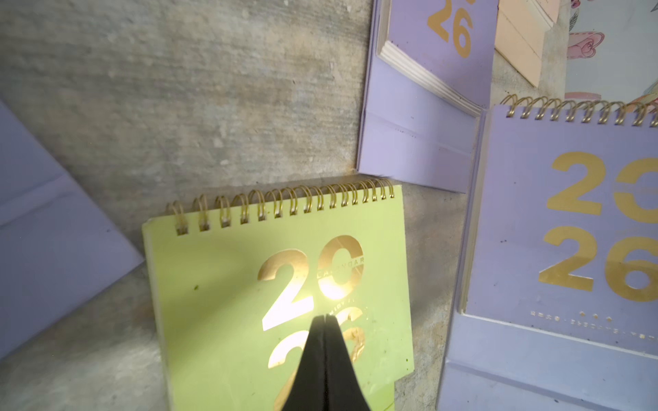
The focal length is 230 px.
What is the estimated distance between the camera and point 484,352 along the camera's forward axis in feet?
0.550

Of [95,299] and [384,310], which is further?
[384,310]

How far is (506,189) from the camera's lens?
0.494ft

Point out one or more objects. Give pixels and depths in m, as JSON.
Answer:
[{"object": "yellow-green calendar", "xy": [249, 284], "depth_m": 0.111}]

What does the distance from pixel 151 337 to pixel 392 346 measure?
14.6 centimetres

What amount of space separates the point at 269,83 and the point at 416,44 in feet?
0.373

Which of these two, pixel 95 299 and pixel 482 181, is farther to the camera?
pixel 482 181

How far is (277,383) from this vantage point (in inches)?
4.77

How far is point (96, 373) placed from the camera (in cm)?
9.3

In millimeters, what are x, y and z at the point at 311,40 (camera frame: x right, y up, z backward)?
(-9, 89, -136)

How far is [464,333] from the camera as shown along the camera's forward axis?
0.169 metres

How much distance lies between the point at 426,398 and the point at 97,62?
33.9 centimetres

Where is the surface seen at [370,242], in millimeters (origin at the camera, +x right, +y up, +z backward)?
(29, -26, -152)

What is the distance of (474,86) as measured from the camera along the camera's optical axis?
0.216 metres

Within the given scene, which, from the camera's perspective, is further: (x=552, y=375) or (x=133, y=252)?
(x=552, y=375)

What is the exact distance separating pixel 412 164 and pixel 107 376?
0.210 meters

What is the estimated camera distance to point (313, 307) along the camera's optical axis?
0.131 m

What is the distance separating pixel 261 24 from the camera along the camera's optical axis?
0.392 feet
